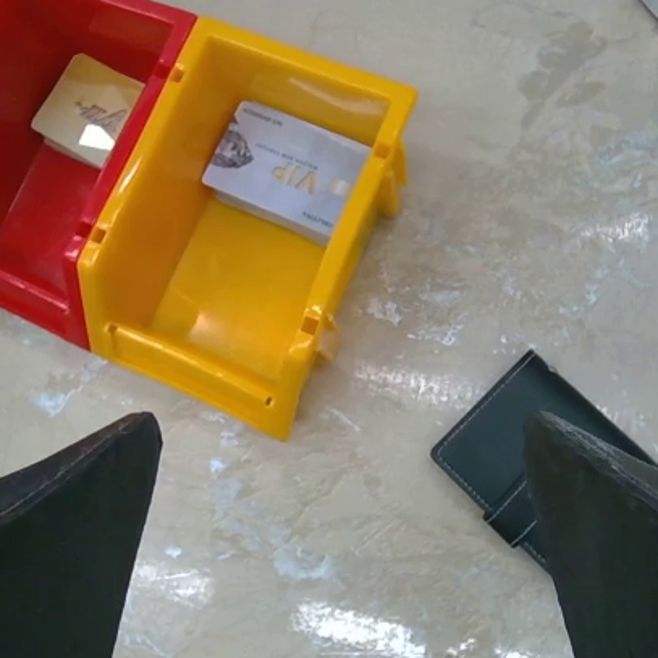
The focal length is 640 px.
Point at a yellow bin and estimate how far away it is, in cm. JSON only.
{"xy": [207, 299], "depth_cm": 36.9}
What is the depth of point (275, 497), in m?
0.352
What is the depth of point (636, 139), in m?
0.354
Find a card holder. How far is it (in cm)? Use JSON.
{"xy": [480, 453], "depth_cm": 32.3}
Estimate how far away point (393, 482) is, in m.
0.345
